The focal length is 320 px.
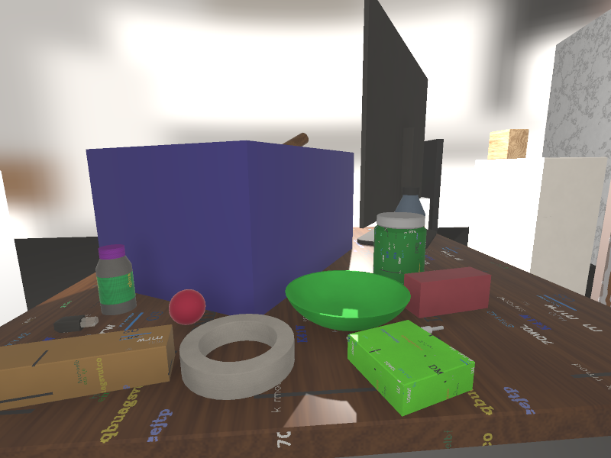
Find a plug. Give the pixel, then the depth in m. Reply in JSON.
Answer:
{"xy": [74, 323], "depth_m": 0.377}

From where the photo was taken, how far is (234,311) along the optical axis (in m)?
0.41

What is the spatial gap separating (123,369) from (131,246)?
0.816 ft

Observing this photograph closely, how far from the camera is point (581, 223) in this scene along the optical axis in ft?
4.47

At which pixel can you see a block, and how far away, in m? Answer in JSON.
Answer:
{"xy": [447, 291], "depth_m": 0.407}

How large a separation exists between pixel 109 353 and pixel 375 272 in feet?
1.14

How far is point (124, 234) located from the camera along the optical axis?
48.3cm

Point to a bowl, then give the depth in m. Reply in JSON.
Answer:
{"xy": [347, 298], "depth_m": 0.453}

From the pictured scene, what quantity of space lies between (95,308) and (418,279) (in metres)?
0.44

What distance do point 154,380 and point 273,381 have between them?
10.7 centimetres

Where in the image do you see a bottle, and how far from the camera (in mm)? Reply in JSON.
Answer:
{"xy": [115, 281], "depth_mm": 416}

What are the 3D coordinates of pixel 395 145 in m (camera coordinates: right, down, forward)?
(0.203, -0.189, 0.723)

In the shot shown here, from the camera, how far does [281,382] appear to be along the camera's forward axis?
0.939ft

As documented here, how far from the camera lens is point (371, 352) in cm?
28.3

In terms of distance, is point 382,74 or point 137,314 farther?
point 382,74

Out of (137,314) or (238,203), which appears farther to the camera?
(137,314)

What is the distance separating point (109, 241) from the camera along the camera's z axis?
0.50 metres

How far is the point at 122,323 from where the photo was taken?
400mm

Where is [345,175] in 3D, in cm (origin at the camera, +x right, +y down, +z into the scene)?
(8.4, -11.3, 67.1)

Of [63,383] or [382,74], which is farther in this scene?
[382,74]

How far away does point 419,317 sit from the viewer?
403 millimetres
